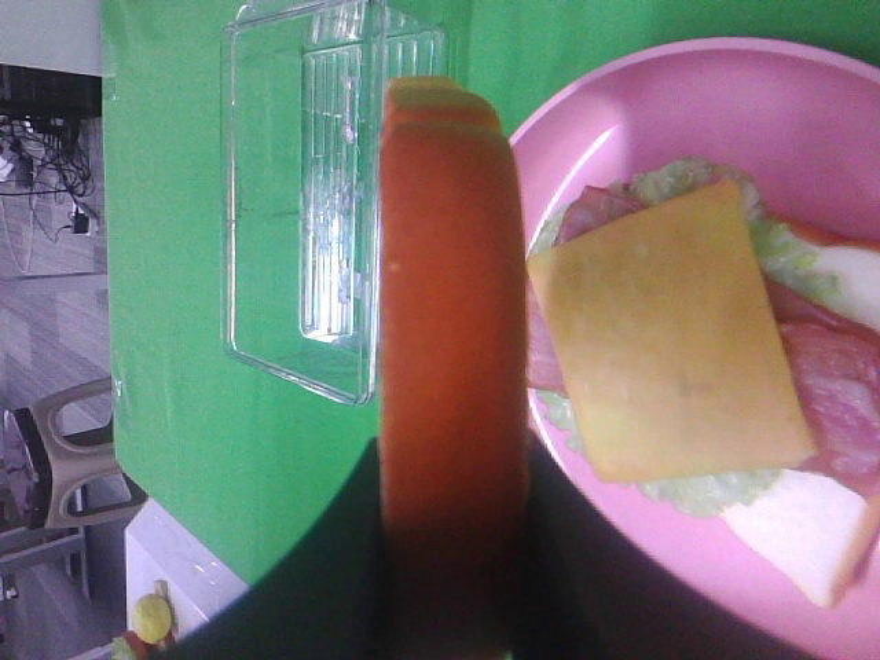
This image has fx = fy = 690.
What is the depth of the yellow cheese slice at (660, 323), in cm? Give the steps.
True size ≈ 8.7 cm
Edge pixels: (629, 216), (705, 473)
Size in the image = √((705 − 629)² + (473 − 216)²) = 268 px
Distance from the camera = focal length × true size / size in the image = 690 × 8.7 / 268 = 22.4 cm
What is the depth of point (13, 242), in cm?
365.8
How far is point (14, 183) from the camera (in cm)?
354.1
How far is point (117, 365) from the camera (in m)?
0.67
